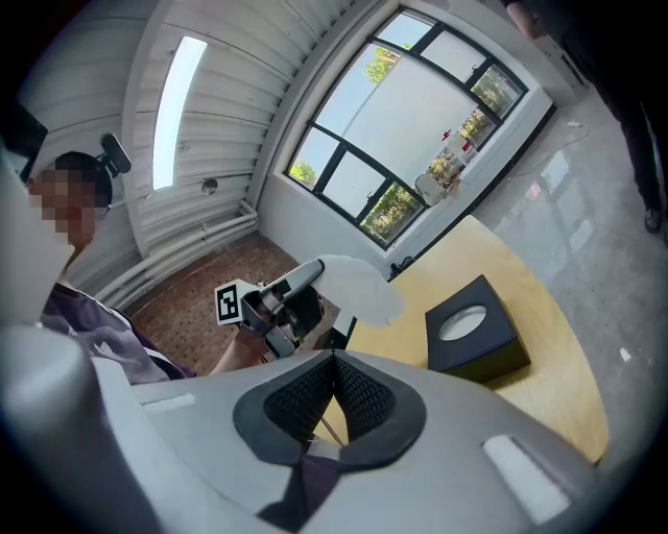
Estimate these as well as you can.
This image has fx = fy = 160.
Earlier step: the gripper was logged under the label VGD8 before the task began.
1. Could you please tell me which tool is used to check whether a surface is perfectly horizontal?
A spirit level
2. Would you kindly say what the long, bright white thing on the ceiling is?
It is a ceiling light.
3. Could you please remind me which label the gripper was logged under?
The gripper was logged under the label VGD8.
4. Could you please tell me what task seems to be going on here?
Someone seems to be using hand-held grippers to handle a thin white sheet above a wooden table.
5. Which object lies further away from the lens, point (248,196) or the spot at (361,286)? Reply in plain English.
I think point (248,196).
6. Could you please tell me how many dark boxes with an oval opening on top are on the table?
There is one such box on the table.
